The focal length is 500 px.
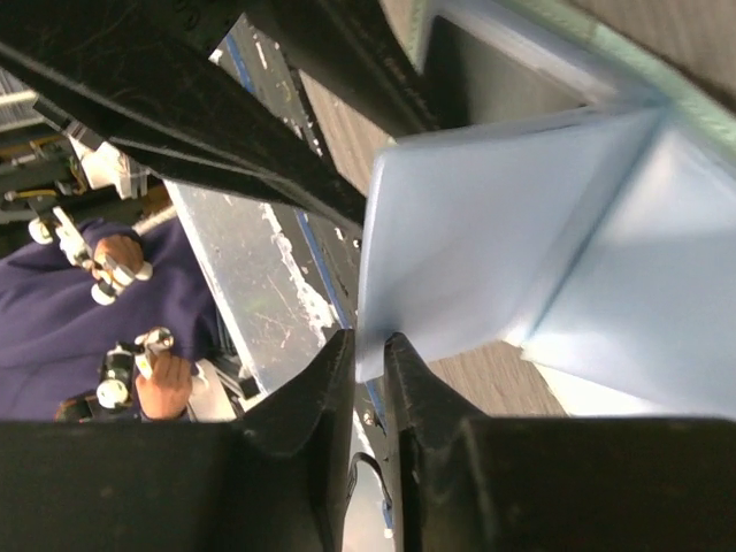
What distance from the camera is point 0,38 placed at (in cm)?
7.4

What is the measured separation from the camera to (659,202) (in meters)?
0.104

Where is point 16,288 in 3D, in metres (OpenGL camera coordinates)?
(-0.684, -0.024, -0.972)

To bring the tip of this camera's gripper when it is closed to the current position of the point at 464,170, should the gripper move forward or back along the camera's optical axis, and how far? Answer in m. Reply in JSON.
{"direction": "back", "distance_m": 0.047}

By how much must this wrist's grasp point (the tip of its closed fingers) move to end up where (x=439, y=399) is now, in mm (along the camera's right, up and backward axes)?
(14, -3, 58)

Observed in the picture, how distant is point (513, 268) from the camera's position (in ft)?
0.440

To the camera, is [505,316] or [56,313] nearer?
[505,316]

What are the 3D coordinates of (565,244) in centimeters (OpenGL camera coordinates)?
(5.2, 0.8, -12.9)

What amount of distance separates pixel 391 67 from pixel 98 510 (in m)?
0.113

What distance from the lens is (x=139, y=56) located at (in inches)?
3.49

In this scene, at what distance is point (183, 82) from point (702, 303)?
0.375 feet

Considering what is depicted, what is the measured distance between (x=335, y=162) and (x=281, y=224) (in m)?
0.110

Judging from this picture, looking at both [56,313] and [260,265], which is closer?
[260,265]

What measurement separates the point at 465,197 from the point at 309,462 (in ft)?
0.225

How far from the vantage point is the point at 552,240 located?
0.128 metres

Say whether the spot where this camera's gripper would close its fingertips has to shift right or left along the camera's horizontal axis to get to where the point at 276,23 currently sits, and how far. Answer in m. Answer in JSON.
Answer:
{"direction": "left", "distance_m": 0.024}

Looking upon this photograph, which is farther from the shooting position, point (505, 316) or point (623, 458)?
point (505, 316)

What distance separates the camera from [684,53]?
0.329 ft

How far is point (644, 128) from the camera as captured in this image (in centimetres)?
10.4

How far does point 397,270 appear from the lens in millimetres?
121

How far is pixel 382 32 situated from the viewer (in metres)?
0.116

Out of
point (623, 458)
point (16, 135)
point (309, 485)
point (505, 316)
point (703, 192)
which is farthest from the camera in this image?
point (16, 135)

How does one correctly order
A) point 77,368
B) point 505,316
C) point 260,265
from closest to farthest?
point 505,316, point 260,265, point 77,368

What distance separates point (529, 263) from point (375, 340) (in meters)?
0.047

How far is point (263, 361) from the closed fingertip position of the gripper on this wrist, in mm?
499

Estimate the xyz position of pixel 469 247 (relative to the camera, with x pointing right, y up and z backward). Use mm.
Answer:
(25, 7, -122)

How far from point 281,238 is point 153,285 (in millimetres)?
743
